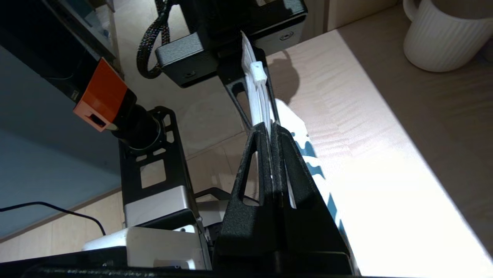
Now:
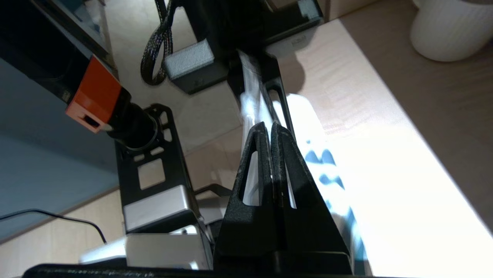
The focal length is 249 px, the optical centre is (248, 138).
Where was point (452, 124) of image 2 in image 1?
[441, 132]
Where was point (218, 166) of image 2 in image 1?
[219, 171]
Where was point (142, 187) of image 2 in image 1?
[144, 186]
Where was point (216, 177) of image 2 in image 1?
[216, 181]
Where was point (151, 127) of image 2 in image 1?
[155, 129]
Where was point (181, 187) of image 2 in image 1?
[181, 187]
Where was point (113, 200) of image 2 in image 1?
[114, 201]
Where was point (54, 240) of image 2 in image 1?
[55, 239]
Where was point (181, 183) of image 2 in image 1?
[181, 184]
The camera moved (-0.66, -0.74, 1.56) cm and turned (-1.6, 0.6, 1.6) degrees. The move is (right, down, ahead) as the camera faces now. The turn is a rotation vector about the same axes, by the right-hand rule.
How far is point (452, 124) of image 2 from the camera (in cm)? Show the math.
Match in image 1: (441, 132)
Lens distortion: small
With the camera's turn undone = (441, 132) rotated by (1.6, -0.6, -1.6) degrees = (437, 120)
Disparity in x = 437 - 452 = -15 px
Pixels from centre = 437 - 248 = 189 px
Depth = (focal length × move right - pixels from centre × move ahead) / disparity = (249 × (-0.66) - 189 × 1.56) / (-15) = (-164.34 - 294.84) / (-15) = -459.18 / (-15) = 30.6 cm
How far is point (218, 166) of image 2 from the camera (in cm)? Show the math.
Match in image 1: (219, 171)
Lens distortion: small
With the camera's turn undone = (219, 171) rotated by (1.6, -0.6, -1.6) degrees = (217, 165)
Disparity in x = 217 - 218 = -1 px, too small to triangulate
Estimated depth ≈ 116.7 cm
